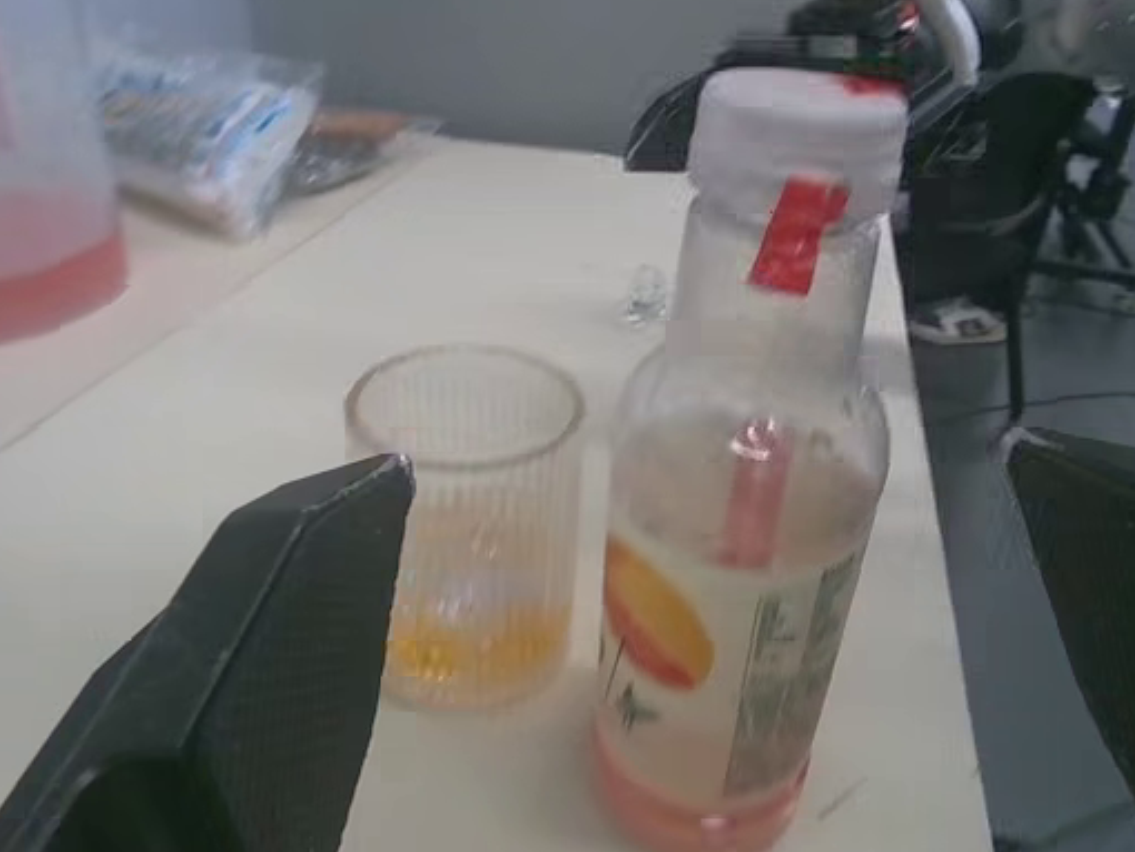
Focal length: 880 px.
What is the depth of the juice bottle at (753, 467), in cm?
19.3
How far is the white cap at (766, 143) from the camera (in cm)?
16.5
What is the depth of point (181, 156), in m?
0.56
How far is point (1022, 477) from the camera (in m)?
0.10
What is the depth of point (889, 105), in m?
0.16
